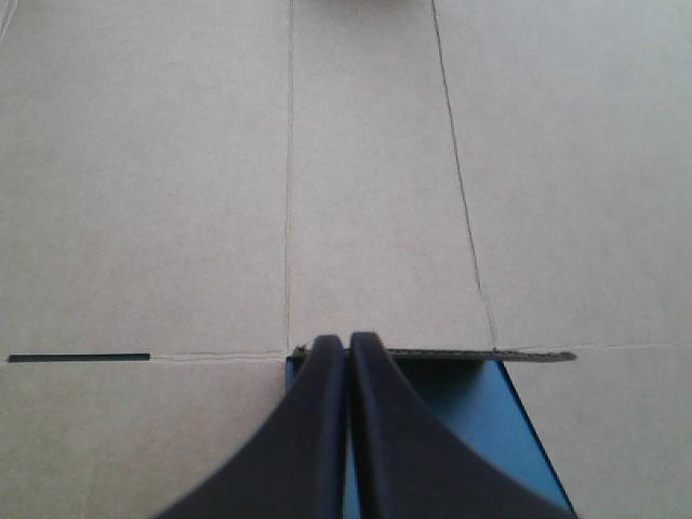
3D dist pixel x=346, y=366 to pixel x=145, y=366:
16.1 centimeters
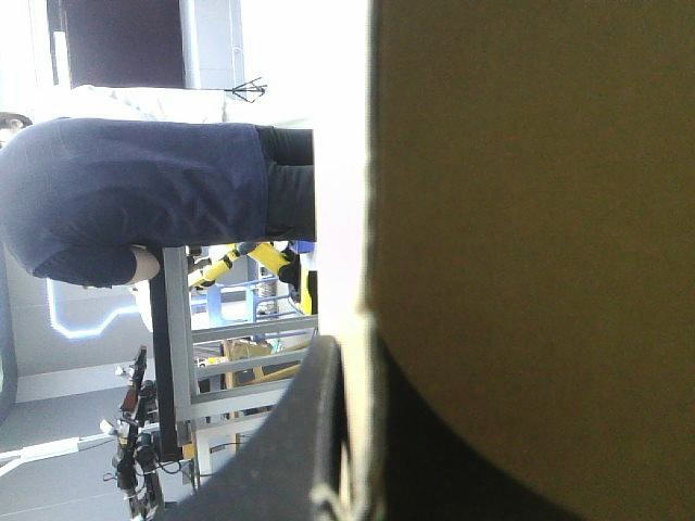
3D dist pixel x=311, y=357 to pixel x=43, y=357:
606.1 centimeters
